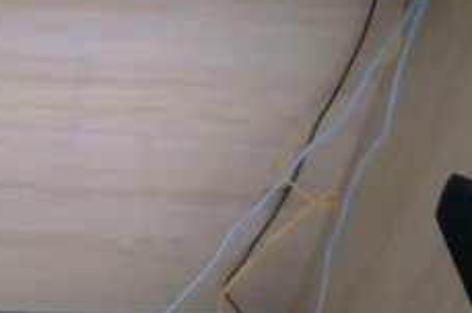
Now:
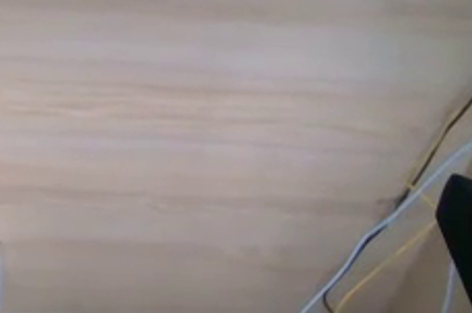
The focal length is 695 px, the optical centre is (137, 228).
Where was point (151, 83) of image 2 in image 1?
[15, 73]
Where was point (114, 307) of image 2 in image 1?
[18, 300]
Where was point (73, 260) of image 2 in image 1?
out of view
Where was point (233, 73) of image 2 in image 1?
[95, 62]
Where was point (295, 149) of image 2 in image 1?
[171, 138]
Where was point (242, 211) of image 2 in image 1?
[128, 201]
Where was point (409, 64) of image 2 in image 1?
[269, 52]
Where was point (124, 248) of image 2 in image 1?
[17, 239]
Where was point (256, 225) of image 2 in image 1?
[146, 216]
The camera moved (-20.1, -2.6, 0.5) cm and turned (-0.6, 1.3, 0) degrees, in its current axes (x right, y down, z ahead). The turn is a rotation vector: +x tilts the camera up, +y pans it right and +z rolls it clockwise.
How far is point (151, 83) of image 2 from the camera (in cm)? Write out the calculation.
In image 1: (15, 73)
Lens distortion: small
Corrected for the turn = (15, 73) rotated by (0.6, -1.3, 0) degrees = (-2, 65)
Disparity in x = -2 − 151 = -153 px
Pixels from centre = -2 − 137 = -139 px
Depth = (focal length × move right − pixels from centre × move ahead) / disparity = (695 × (-20.1) − (-139) × 0.5) / (-153) = (-13969.5 − (-69.5)) / (-153) = -13900 / (-153) = 90.8 cm
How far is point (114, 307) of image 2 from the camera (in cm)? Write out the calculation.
In image 1: (18, 300)
Lens distortion: small
Corrected for the turn = (18, 300) rotated by (0.6, -1.3, 0) degrees = (2, 293)
Disparity in x = 2 − 114 = -112 px
Pixels from centre = 2 − 137 = -135 px
Depth = (focal length × move right − pixels from centre × move ahead) / disparity = (695 × (-20.1) − (-135) × 0.5) / (-112) = (-13969.5 − (-67.5)) / (-112) = -13902 / (-112) = 124.1 cm
